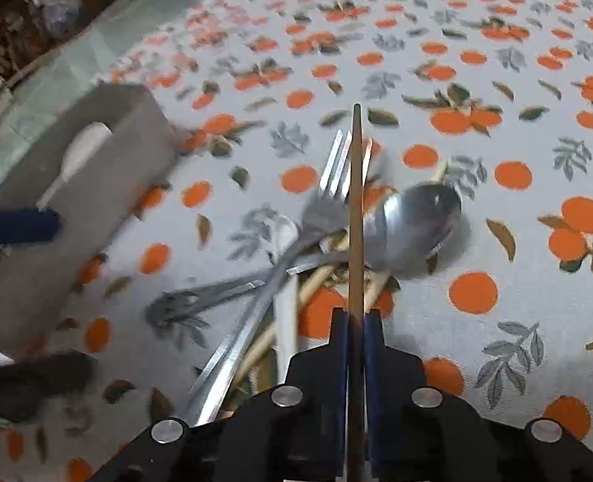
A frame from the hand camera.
Depth of the spot at x=208, y=4 minus depth of the spot at x=489, y=231? Roughly 36.1 centimetres.
how far away is the dark chopstick near x=356, y=193 from the camera in this shot The depth is 15.5 centimetres.
Please report the distance between the lens and the spot at x=403, y=251. Maybe 14.6 centimetres.
For this image, determine the depth of the spot at x=364, y=18. Estimated at 33.2 centimetres.
How far into the scene is the spot at x=504, y=362, counting from the camera? Maybe 12.8 centimetres.
The dark chopstick near x=356, y=193 to the spot at x=230, y=127, how far? ~15.2 centimetres
Give an estimate of the distance between the spot at x=489, y=231 and the spot at x=211, y=251. It's about 14.3 centimetres.
